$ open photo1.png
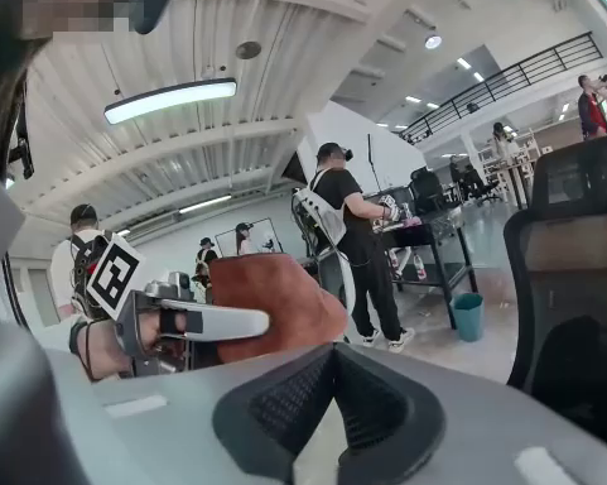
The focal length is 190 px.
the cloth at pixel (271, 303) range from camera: 0.2 meters
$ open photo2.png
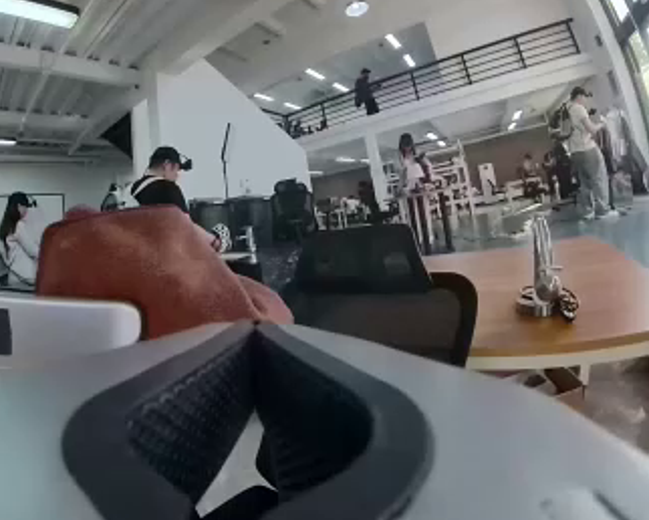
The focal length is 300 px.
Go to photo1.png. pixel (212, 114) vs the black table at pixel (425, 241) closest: the black table at pixel (425, 241)
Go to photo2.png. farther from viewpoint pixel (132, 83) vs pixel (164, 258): pixel (132, 83)
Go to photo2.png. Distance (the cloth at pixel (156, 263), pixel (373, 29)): 7.6 meters
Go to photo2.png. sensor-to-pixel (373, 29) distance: 5.6 meters
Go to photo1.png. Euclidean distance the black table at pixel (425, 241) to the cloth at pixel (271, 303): 1.3 meters
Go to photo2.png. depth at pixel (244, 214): 3.6 meters
